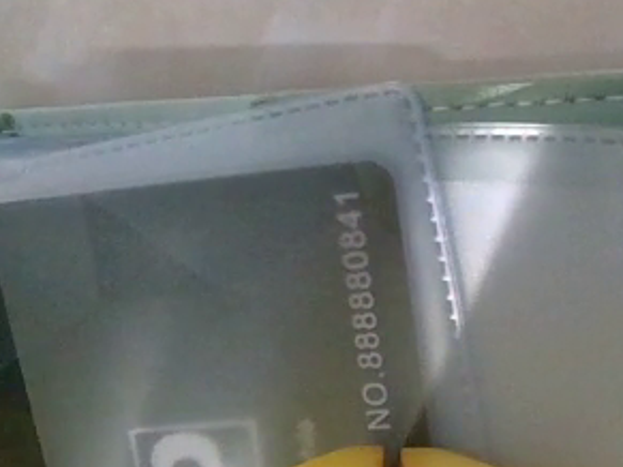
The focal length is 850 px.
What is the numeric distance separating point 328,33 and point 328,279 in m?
0.027

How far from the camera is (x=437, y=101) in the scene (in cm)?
8.7

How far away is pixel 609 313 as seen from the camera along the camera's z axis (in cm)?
8.0

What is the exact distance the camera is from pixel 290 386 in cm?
9.6

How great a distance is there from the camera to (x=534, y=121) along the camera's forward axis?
0.263 feet

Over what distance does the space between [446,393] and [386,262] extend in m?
0.015

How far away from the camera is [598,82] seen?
77 millimetres

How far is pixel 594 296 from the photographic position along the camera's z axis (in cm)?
8.0

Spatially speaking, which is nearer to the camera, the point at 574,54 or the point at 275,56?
the point at 574,54

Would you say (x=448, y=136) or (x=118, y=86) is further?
(x=118, y=86)

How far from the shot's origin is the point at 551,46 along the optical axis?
8.0 centimetres

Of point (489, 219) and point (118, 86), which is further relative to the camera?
point (118, 86)

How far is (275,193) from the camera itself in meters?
0.092

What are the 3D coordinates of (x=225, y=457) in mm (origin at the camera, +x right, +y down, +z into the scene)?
(-10, 26, 102)

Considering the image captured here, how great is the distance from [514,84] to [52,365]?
62 mm

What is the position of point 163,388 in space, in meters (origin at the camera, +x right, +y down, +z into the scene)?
(-0.017, 0.018, 0.101)

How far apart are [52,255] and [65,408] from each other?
0.018 metres

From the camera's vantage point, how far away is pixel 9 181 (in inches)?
4.07

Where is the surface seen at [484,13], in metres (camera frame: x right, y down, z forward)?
(0.018, -0.022, 0.083)
